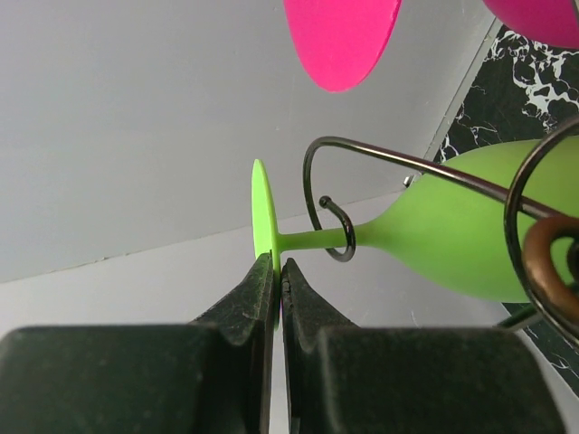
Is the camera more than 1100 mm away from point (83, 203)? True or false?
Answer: False
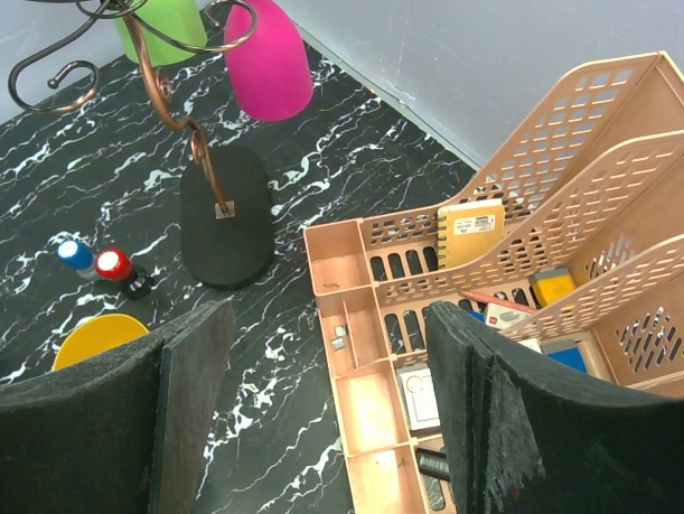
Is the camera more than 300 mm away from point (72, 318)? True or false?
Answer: True
